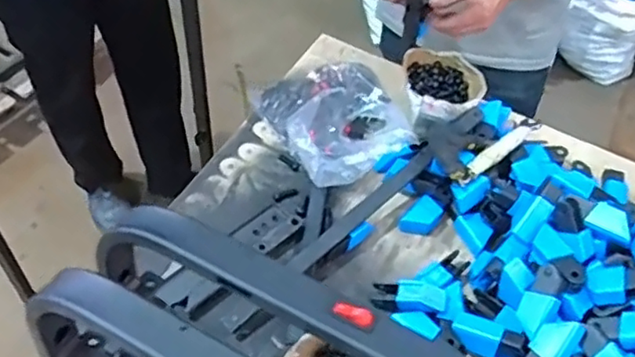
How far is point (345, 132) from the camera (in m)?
0.86
